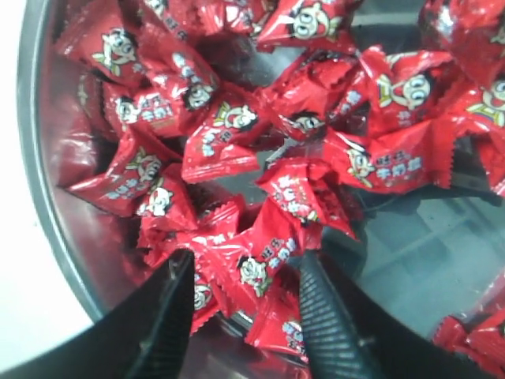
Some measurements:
Measured left/right from the fingertips, the red candy located at (256, 264) sits 0.3 centimetres right.
In the gripper's forward direction, the gap from the tips to the red candy located at (256, 264) measures 1.9 centimetres.
